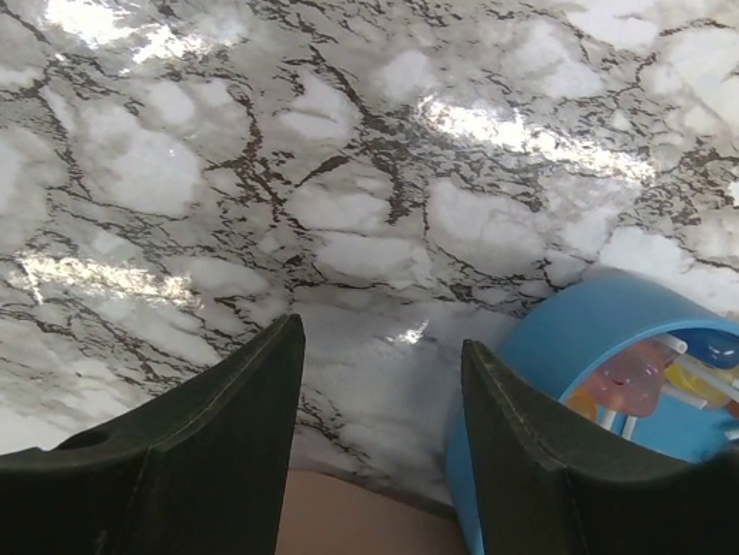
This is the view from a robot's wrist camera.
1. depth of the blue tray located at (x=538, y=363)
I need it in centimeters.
Roughly 14.7 cm.
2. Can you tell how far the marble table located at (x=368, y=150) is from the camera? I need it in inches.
Roughly 5.8 in.
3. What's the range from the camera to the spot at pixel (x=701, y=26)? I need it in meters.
Roughly 0.150 m.
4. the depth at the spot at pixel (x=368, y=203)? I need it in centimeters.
Roughly 15.3 cm.
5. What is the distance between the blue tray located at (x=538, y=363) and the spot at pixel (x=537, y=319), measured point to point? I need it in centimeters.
Roughly 1.9 cm.
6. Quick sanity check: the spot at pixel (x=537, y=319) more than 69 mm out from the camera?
Yes.
